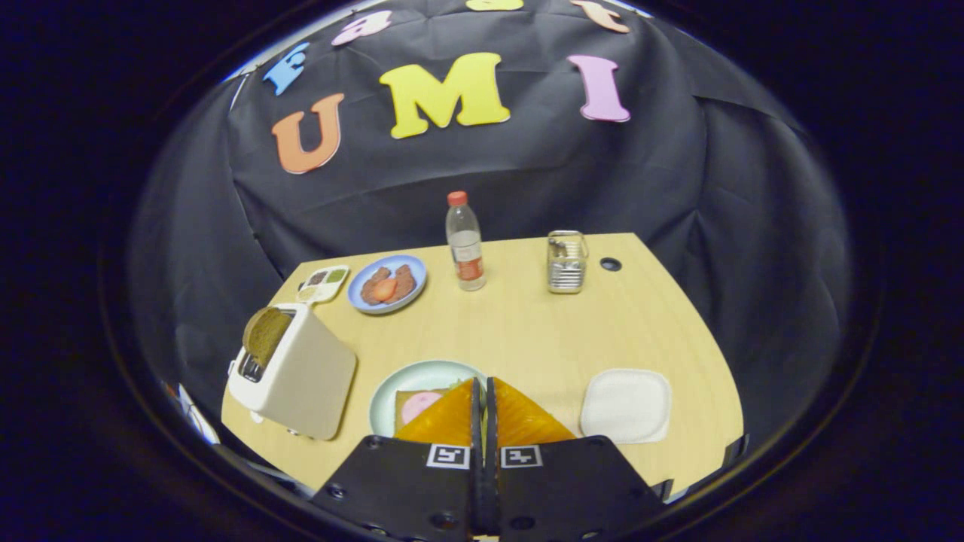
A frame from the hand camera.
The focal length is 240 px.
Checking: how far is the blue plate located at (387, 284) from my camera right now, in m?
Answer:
I'd say 0.52 metres.
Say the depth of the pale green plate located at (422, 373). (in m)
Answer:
It's roughly 0.34 metres from the lens.
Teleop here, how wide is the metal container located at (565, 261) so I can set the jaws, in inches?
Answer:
Around 3 inches, I'd say.
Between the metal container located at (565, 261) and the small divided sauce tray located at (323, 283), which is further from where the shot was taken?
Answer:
The more distant is the small divided sauce tray.
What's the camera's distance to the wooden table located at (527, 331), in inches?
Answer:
About 16 inches from the camera.
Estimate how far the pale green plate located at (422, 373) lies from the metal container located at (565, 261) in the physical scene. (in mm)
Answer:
Roughly 342 millimetres.
